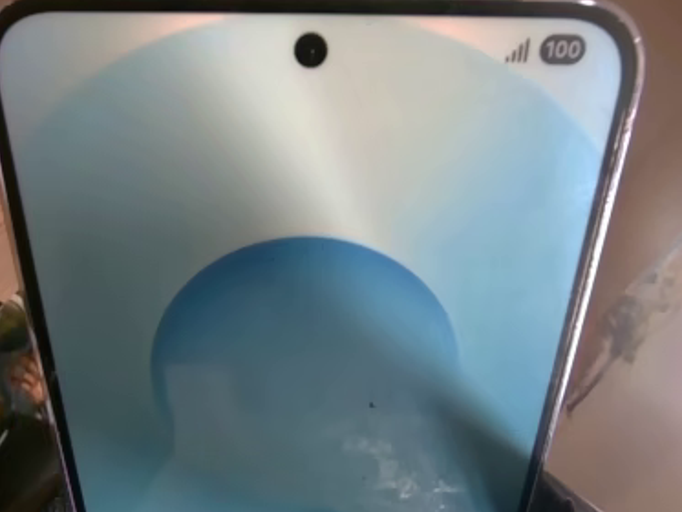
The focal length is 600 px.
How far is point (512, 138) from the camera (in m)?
0.064
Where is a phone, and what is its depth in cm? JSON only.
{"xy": [309, 169], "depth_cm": 6.6}
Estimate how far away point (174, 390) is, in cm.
7.8
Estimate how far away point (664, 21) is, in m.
0.764
